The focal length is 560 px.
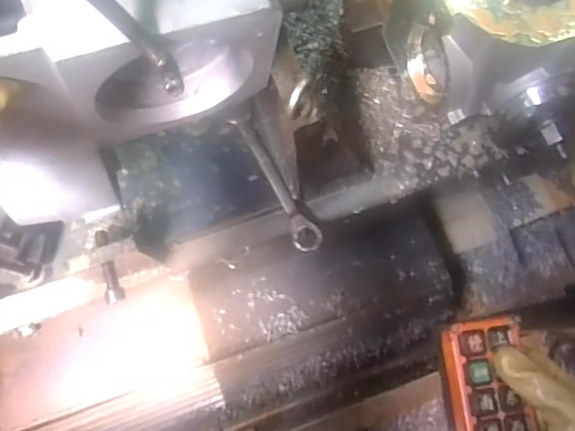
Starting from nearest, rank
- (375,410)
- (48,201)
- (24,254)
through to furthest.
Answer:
(48,201) → (24,254) → (375,410)

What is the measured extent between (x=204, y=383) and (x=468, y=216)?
2.460ft

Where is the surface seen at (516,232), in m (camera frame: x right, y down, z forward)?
(0.630, 0.044, 1.483)

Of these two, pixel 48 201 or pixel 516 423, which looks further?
pixel 48 201

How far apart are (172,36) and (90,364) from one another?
0.806 m

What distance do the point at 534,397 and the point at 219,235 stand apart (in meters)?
0.472

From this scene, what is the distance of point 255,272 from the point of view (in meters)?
1.083

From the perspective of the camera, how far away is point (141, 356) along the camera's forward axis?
1.067 meters

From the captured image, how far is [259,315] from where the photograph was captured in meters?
1.064

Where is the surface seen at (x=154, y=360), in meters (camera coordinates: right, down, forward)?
(-0.240, 0.264, 1.061)

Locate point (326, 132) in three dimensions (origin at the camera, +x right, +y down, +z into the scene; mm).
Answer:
(47, -96, 638)

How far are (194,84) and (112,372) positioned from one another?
0.675 metres

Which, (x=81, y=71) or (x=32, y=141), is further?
(x=32, y=141)

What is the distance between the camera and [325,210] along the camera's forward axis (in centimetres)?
85.0

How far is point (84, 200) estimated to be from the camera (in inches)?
25.13

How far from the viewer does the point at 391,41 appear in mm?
589

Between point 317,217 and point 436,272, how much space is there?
40.3 centimetres

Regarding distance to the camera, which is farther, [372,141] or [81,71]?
[372,141]

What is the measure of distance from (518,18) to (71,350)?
96.0 cm

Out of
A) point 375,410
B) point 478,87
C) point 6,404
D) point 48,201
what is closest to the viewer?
point 478,87

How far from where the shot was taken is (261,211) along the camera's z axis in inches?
32.62

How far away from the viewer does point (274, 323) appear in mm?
1065

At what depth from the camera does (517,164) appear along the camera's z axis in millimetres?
1351
